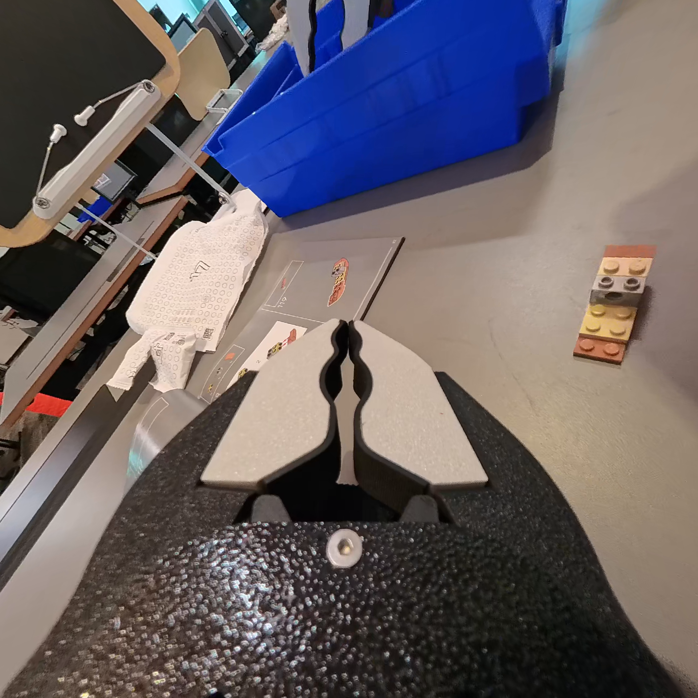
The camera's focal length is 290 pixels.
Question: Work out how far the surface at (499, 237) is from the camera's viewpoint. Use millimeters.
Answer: 184

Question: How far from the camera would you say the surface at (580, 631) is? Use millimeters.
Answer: 41

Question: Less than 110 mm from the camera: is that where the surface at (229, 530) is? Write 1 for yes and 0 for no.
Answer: 1

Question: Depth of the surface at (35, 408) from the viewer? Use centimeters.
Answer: 234

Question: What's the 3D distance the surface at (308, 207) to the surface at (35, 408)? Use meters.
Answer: 3.24

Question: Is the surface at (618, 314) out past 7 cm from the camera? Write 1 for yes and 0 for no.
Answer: 1

